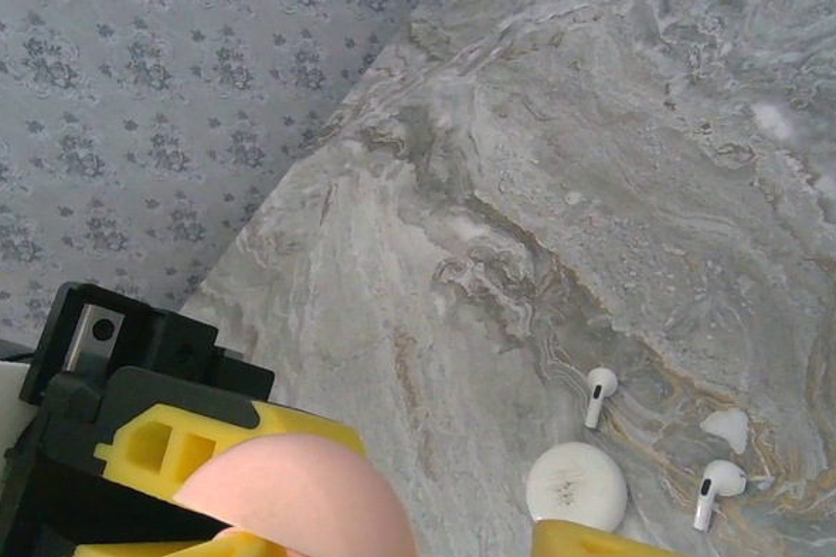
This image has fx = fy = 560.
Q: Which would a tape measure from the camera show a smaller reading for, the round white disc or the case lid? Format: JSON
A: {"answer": "the case lid"}
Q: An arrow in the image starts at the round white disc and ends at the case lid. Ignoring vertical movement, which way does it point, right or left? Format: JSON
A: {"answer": "left"}
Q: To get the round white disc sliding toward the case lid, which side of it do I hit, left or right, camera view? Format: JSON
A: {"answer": "right"}
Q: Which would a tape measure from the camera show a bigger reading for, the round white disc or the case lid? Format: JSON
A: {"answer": "the round white disc"}
